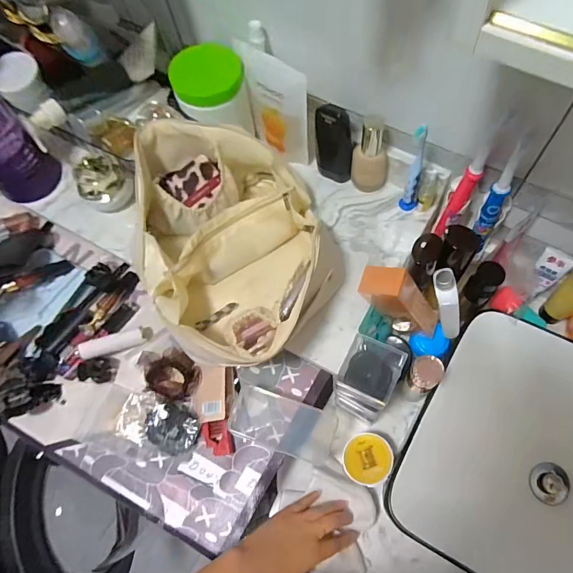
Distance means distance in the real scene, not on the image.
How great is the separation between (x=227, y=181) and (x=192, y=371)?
25.1cm

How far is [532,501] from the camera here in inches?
20.10

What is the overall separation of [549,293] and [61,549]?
0.950 m

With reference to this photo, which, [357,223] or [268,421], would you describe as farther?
[357,223]

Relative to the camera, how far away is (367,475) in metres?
0.468

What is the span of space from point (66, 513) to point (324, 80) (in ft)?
2.823

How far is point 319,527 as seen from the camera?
42.3cm

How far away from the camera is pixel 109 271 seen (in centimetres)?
59.3

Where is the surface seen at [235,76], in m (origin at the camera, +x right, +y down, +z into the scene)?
(-0.058, -0.261, 0.558)

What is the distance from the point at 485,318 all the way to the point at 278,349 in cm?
30.0

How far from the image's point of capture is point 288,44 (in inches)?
22.75

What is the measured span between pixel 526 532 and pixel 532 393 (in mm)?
206

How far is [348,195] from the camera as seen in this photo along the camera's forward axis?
0.591m

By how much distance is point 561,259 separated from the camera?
18.83 inches

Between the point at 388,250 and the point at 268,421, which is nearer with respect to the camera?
the point at 268,421

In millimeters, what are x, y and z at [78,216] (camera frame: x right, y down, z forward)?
(-286, -90, 608)

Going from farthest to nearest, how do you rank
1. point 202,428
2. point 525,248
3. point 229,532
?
point 525,248, point 202,428, point 229,532

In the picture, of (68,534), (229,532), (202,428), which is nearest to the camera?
(229,532)

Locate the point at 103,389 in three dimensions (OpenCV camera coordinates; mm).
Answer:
(-236, 141, 526)

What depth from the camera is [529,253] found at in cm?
53.5

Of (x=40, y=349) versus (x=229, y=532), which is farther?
(x=40, y=349)

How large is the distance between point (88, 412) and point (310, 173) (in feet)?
1.482

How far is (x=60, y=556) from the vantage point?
692 mm
